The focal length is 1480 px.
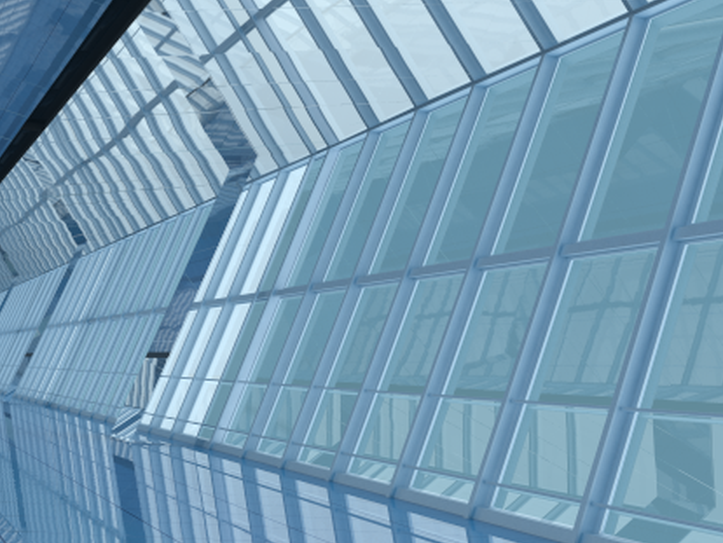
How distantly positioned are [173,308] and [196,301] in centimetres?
142

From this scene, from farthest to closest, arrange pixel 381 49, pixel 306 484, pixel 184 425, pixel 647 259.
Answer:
1. pixel 647 259
2. pixel 184 425
3. pixel 306 484
4. pixel 381 49

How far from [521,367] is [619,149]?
25393 mm

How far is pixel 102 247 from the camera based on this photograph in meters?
41.5

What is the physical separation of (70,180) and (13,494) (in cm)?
1303

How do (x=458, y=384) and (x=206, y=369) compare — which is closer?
(x=206, y=369)

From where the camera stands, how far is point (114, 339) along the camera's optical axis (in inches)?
1415

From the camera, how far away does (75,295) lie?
4128cm

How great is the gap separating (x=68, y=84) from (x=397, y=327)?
4.45 metres

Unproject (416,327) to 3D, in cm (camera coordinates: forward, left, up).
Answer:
(3383, -125, -114)

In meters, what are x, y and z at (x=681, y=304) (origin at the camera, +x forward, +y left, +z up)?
(37.04, -7.89, -0.78)

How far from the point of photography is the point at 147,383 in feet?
76.6

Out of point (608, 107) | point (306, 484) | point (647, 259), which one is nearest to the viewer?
point (608, 107)

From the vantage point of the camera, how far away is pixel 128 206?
1216 inches

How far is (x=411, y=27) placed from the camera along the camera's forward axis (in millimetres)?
13152

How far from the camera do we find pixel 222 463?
18559 mm

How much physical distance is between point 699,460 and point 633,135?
7979 mm

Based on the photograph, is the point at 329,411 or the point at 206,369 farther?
the point at 329,411

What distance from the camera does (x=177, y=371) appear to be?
2273 cm

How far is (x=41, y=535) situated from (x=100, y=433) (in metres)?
15.9

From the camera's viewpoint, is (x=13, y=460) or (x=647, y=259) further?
(x=647, y=259)

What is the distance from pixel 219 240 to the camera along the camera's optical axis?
23.1m

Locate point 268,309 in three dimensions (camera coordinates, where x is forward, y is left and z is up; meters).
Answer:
(22.64, 1.35, -0.49)
